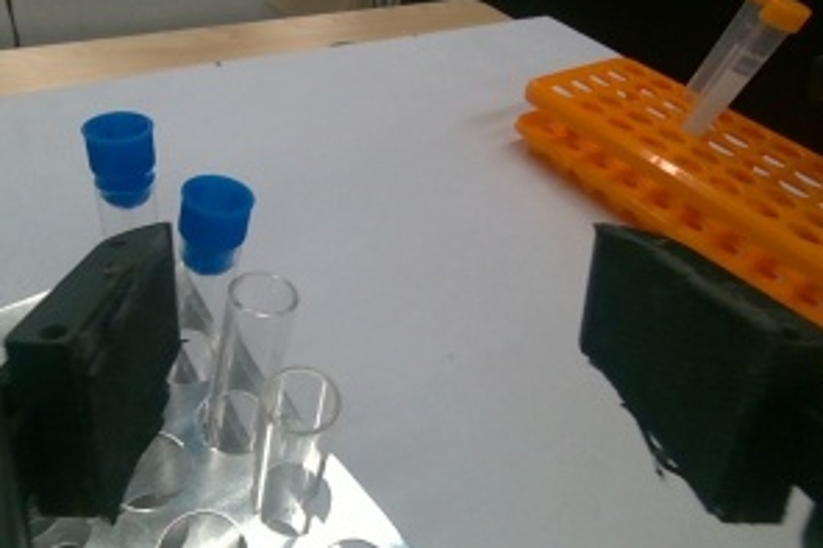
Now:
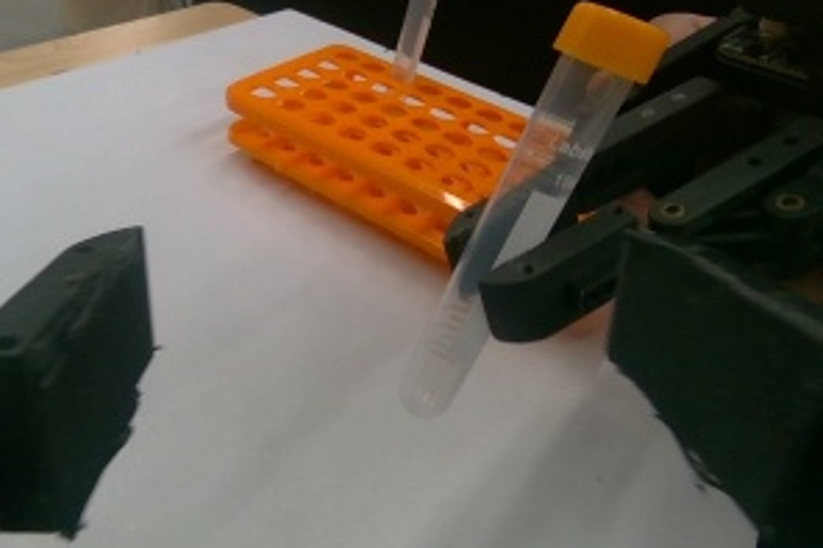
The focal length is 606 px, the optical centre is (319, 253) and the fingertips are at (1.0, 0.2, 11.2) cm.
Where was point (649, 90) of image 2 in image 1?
out of view
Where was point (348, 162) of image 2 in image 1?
[648, 169]
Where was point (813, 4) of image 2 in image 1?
out of view
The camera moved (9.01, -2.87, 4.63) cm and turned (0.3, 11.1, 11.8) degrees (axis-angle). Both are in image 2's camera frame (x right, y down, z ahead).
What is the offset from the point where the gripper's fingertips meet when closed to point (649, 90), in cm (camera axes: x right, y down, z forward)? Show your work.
In image 1: out of view, so can't triangulate
Estimated depth: about 17.9 cm
Right of the camera = (x - centre x) * depth / focal length = (649 - 319) * 17.9 / 606 = 9.7 cm
Down from the camera = (y - centre y) * depth / focal length = (90 - 253) * 17.9 / 606 = -4.8 cm
Offset = (right, down, depth) - fingertips = (9.7, -4.8, 17.9) - (1.0, 0.2, 11.2) = (8.7, -5.0, 6.7) cm
Between the fingers? no
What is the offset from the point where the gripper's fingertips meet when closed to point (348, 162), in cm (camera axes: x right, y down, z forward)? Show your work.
In image 1: (648, 169)
Lens distortion: small
With the camera's turn undone = (648, 169) rotated by (-0.3, -11.1, -11.8) degrees = (488, 130)
Disparity in x = 488 - 348 = 140 px
Pixels from centre = 488 - 319 = 169 px
Depth = (focal length * move right - pixels from centre * move ahead) / disparity = (606 * 9.01 - 169 * 4.63) / 140 = (5460.06 - 782.47) / 140 = 4677.59 / 140 = 33.4 cm
Right of the camera = (x - centre x) * depth / focal length = (348 - 319) * 33.4 / 606 = 1.6 cm
Down from the camera = (y - centre y) * depth / focal length = (162 - 253) * 33.4 / 606 = -5.0 cm
Offset = (right, down, depth) - fingertips = (1.6, -5.0, 33.4) - (1.0, 0.2, 11.2) = (0.6, -5.2, 22.2) cm
Between the fingers? no
